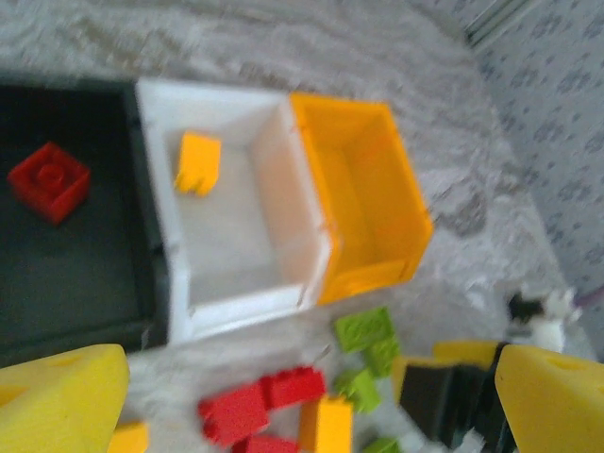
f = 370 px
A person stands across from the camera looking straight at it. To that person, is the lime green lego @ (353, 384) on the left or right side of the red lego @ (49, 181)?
left
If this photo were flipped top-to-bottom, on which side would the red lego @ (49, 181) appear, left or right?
left
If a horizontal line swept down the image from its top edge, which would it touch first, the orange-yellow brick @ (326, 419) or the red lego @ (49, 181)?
the red lego
